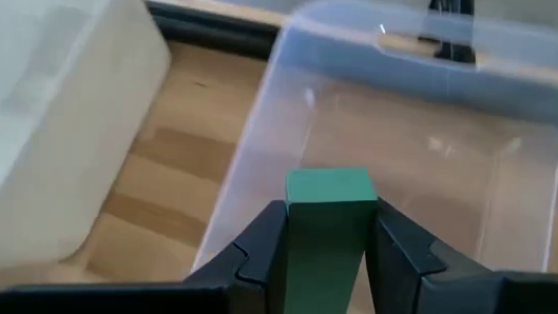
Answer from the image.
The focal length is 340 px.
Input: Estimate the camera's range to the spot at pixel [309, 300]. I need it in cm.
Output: 11.5 centimeters
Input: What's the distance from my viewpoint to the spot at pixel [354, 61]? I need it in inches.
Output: 8.3 inches
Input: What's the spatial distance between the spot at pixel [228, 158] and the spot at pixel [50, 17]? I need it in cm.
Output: 20.7 centimeters
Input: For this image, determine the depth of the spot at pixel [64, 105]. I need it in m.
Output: 0.186 meters
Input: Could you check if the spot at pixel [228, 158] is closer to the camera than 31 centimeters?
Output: Yes
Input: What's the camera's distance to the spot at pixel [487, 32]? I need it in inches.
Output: 6.4 inches
